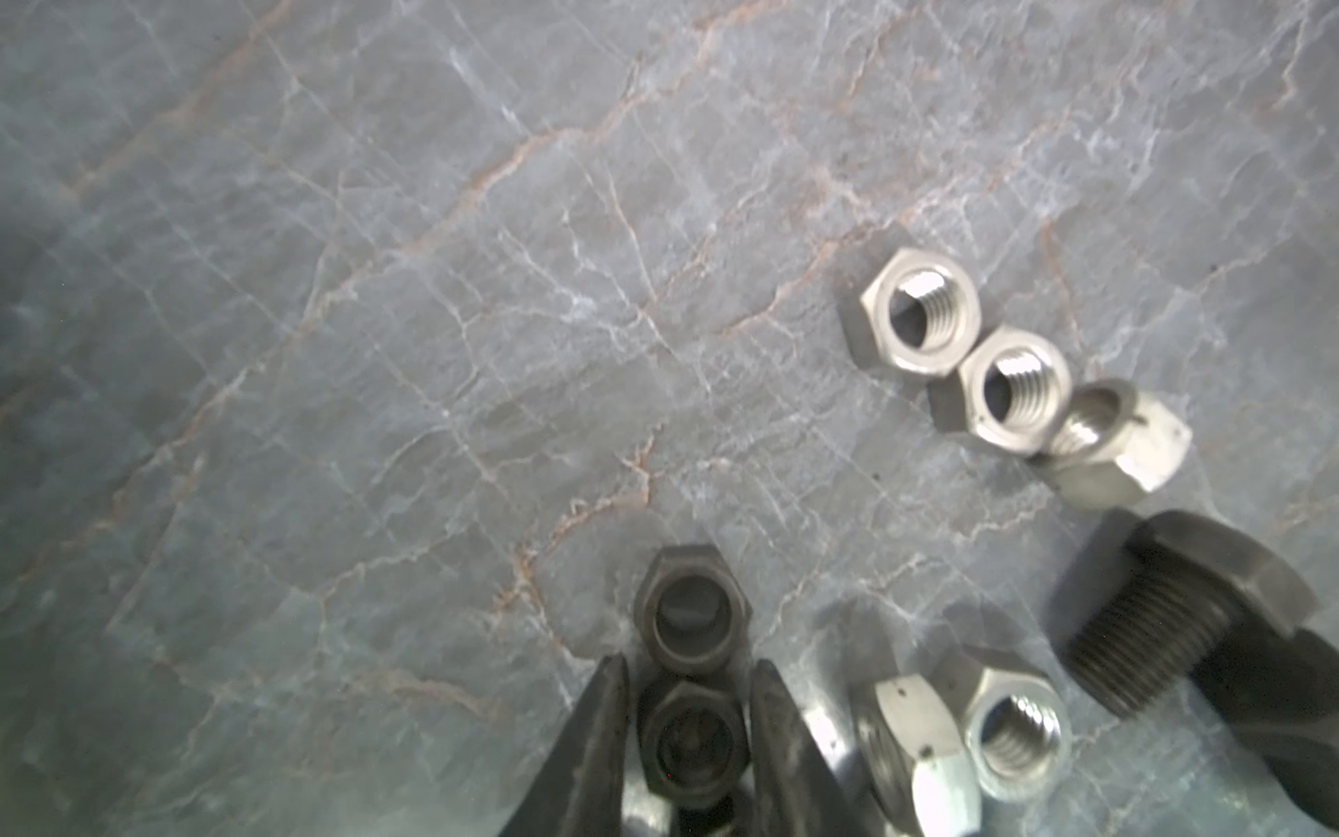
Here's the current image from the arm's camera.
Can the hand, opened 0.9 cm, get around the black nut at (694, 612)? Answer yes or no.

no

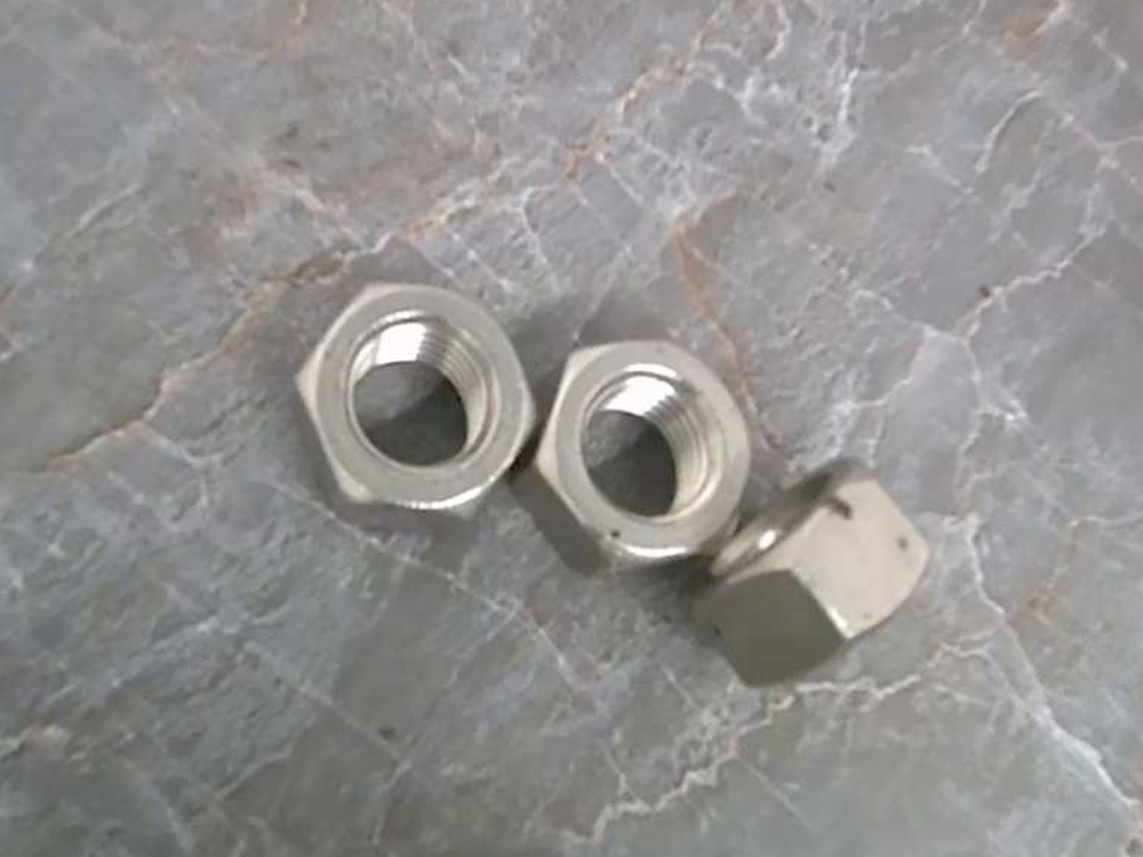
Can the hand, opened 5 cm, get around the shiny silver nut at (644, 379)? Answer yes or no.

yes

